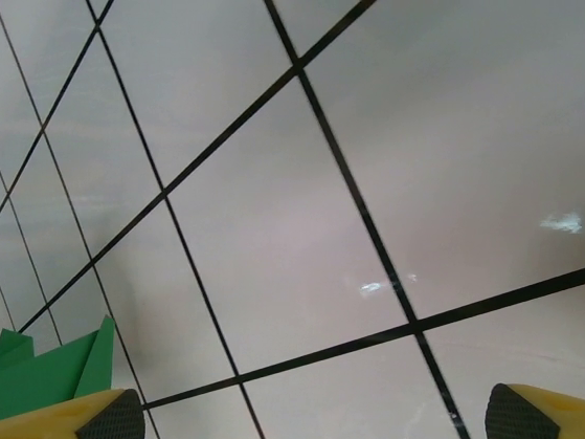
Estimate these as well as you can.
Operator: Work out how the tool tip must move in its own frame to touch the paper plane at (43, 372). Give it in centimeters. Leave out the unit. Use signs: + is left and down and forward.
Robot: (12.5, 6.2, 7.9)
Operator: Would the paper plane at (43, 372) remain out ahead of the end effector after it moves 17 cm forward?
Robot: no
